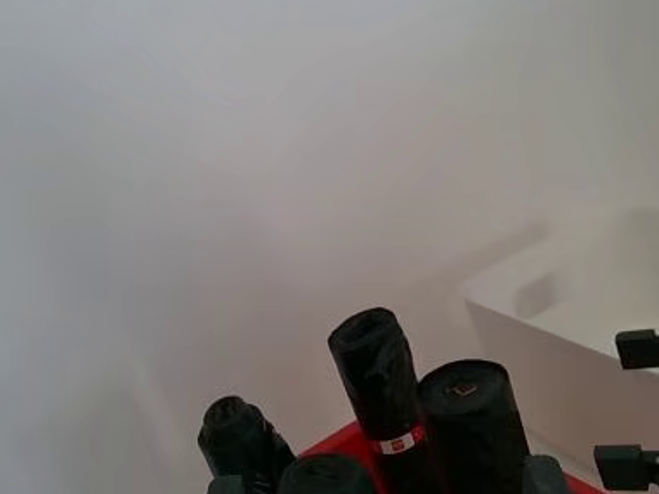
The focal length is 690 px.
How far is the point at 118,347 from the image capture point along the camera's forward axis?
1.611ft

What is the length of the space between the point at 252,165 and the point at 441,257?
194 millimetres

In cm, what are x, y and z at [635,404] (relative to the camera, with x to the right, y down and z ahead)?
(17.5, 9.0, 38.1)

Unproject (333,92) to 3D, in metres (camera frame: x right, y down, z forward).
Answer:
(0.004, -0.120, 0.539)

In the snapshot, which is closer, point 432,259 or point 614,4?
point 432,259

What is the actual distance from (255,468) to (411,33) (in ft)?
1.22

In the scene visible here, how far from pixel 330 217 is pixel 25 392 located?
25.5cm

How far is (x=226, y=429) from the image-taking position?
35.2 centimetres

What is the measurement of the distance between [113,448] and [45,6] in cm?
30.5

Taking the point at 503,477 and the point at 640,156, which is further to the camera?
the point at 640,156

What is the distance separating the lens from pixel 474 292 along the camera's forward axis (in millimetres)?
539

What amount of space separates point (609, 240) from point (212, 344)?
347 mm

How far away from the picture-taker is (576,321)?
23.08 inches

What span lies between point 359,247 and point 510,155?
0.17m

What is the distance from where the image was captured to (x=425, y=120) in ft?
1.90

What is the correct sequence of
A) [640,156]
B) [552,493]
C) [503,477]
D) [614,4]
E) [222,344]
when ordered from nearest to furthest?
[552,493] < [503,477] < [222,344] < [614,4] < [640,156]

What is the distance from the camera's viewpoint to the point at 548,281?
1.878 ft

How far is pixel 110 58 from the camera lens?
463 mm

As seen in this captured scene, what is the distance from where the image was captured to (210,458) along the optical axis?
1.163ft

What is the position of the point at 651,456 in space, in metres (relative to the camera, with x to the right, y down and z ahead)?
(0.124, 0.081, 0.255)

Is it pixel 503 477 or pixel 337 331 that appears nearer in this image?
pixel 503 477

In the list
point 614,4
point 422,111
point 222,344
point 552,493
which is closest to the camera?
point 552,493

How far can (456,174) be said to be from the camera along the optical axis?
0.60 metres
